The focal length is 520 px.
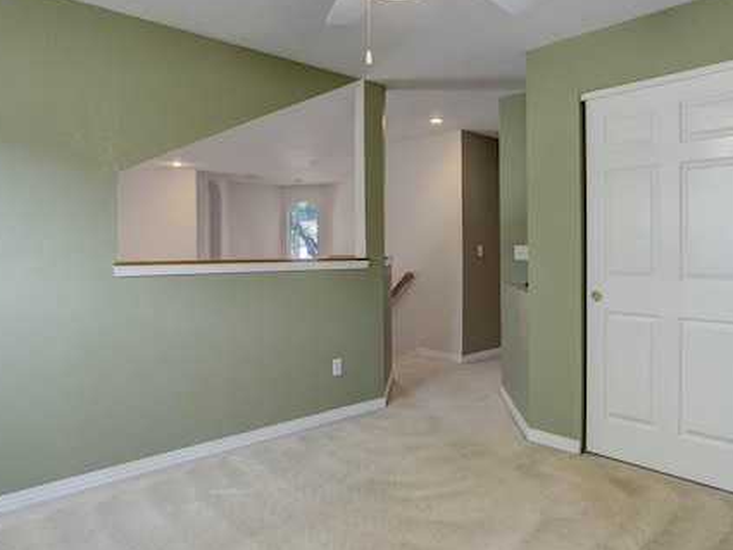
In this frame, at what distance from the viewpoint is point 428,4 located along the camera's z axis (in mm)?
2387

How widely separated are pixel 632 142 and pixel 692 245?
60cm

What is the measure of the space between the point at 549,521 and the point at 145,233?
628 cm

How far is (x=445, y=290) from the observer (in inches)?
210

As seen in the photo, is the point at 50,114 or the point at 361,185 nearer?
the point at 50,114

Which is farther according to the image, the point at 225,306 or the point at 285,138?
the point at 285,138

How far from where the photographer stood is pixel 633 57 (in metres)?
2.48

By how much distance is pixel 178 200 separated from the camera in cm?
709

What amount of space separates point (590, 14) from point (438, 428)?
2445 millimetres

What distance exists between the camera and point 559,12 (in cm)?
245

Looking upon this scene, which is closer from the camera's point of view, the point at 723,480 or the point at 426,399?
the point at 723,480

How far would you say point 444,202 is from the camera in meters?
5.28

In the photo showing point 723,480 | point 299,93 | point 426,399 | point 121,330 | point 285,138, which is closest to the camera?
point 723,480

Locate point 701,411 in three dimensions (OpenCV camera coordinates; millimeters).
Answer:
(1575, 641, 2333)

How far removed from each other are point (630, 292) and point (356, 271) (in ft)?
5.70

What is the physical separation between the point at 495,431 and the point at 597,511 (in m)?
1.04

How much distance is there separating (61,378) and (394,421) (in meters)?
1.84

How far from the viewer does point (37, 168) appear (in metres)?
2.47

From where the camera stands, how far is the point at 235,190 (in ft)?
28.9

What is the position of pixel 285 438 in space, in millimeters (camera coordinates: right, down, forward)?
(-462, 958, 3151)

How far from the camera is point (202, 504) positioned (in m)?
2.37

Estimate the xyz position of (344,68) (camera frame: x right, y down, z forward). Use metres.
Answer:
(-0.13, -1.32, 3.34)

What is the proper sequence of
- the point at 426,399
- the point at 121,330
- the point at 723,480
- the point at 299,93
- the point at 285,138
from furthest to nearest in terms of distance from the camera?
1. the point at 285,138
2. the point at 426,399
3. the point at 299,93
4. the point at 121,330
5. the point at 723,480
